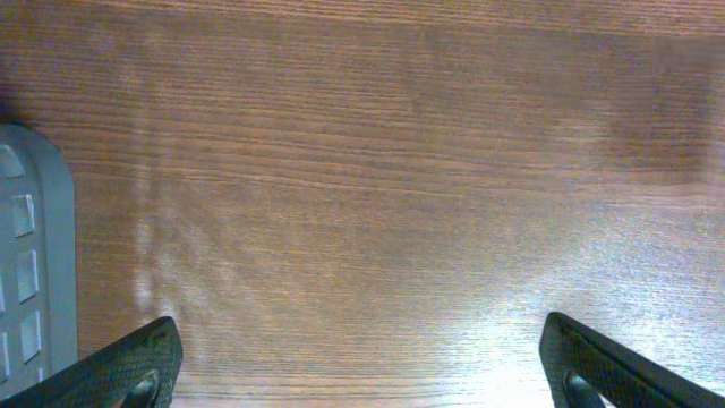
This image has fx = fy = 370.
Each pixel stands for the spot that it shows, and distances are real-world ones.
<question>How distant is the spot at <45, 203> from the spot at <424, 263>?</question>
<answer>24 cm</answer>
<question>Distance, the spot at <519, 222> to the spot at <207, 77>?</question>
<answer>22 cm</answer>
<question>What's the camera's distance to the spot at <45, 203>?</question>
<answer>22 cm</answer>
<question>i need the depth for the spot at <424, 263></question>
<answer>25 cm</answer>
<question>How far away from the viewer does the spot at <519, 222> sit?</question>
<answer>25 cm</answer>
